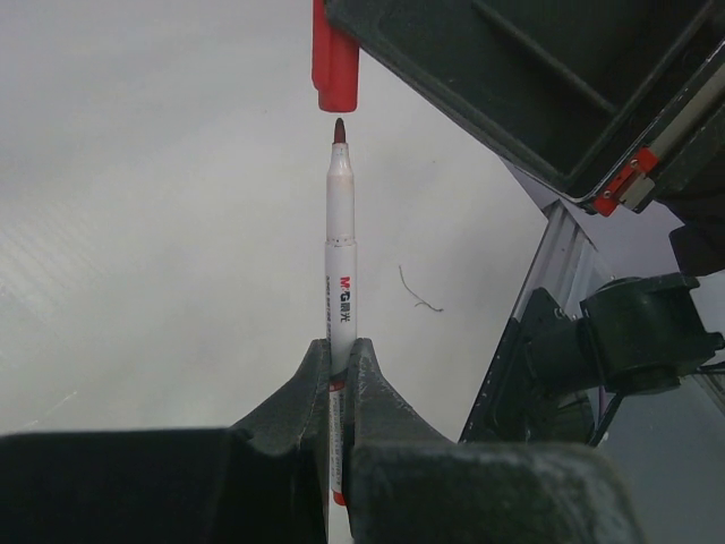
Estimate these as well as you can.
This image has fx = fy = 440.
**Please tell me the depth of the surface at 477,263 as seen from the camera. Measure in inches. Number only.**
18.2

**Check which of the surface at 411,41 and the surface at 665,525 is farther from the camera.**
surface at 665,525

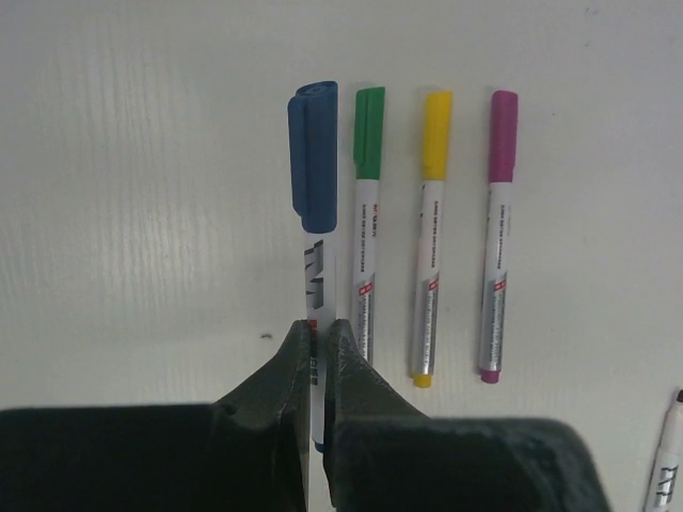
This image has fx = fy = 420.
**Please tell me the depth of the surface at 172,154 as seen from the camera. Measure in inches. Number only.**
7.0

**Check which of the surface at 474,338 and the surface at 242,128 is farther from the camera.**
surface at 474,338

